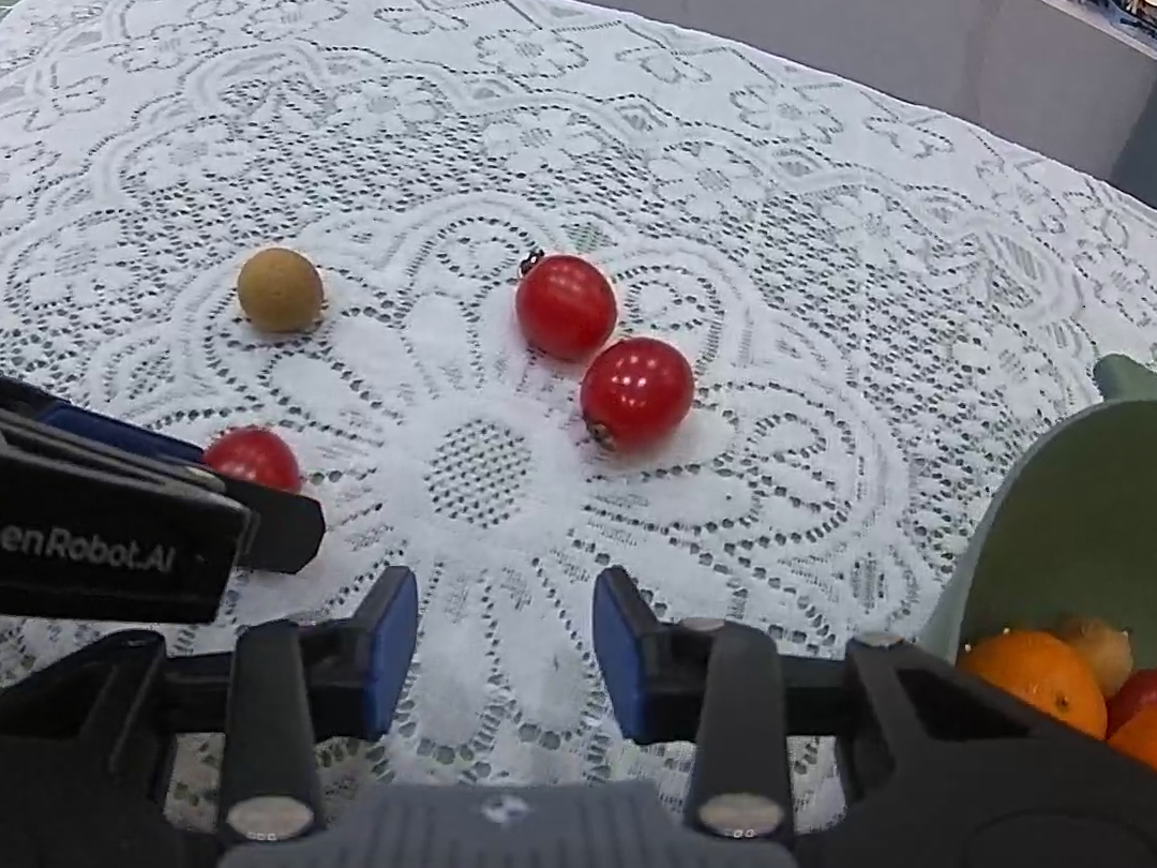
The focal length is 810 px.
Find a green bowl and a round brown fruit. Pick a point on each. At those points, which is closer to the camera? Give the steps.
Green bowl: at (1153, 518), depth ≈ 16.1 cm
Round brown fruit: at (279, 281), depth ≈ 24.3 cm
Depths: 16.1 < 24.3
Answer: green bowl
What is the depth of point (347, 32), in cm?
40.5
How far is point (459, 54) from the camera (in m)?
0.394
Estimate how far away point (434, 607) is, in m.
0.196
